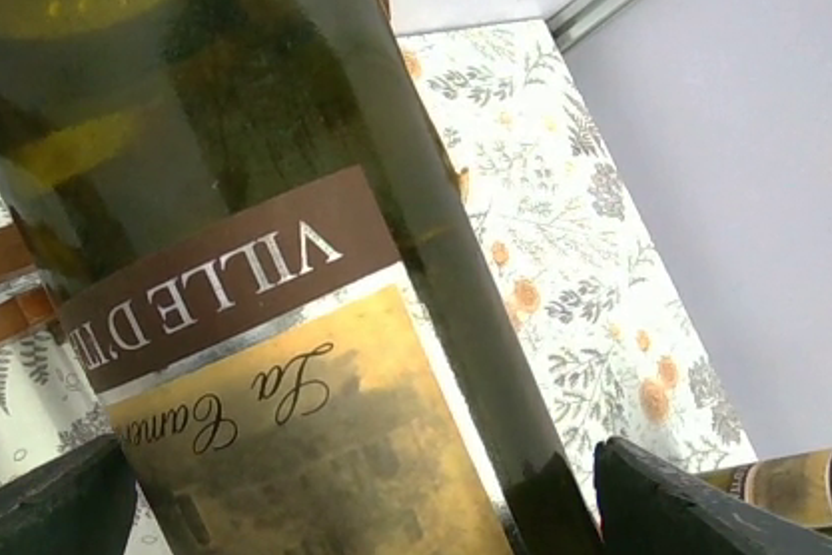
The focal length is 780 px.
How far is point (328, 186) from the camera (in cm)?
11.1
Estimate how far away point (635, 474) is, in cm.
12.6
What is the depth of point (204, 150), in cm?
10.8
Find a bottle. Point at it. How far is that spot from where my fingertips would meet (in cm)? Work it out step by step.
Where the fingertips would meet: at (358, 455), depth ≈ 14.9 cm
Bottle: at (162, 46), depth ≈ 10.7 cm
Ahead = object depth - fingertip depth = 10.7 - 14.9 = -4.2 cm
Right of the fingertips ≈ -2.6 cm
Down from the fingertips ≈ -6.2 cm
Total distance = √(ahead² + right² + down²) = √((-4.2)² + (-2.6)² + (-6.2)²) = 7.9 cm
